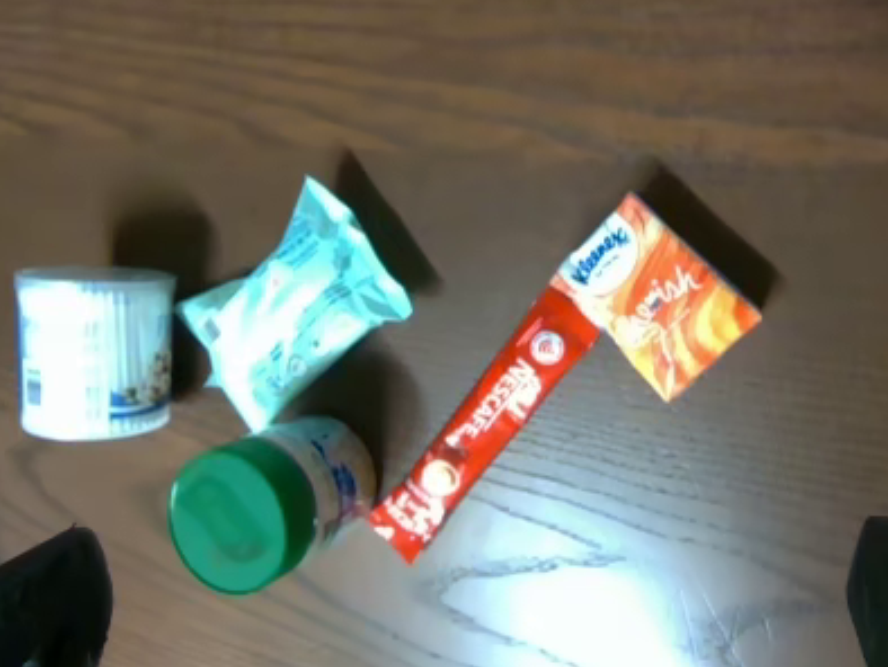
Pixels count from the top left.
Q: Suppose the pale green wipes pouch moved straight down the image without any sideways drift. Would it end up in the left half of the frame?
A: yes
Q: Which side of the pale green wipes pouch would you tap to send it away from the middle of the picture, right or left?
A: right
